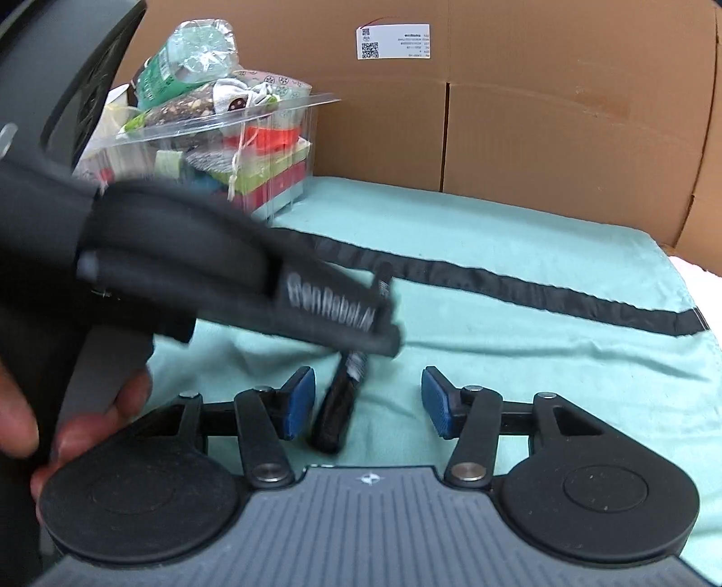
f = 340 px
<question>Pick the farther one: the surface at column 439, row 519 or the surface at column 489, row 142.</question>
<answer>The surface at column 489, row 142.</answer>
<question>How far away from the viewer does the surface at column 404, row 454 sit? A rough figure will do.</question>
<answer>121 mm.</answer>
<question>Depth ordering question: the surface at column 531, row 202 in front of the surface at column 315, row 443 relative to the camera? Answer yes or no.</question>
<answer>No.</answer>
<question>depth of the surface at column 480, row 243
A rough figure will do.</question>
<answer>253 mm.</answer>
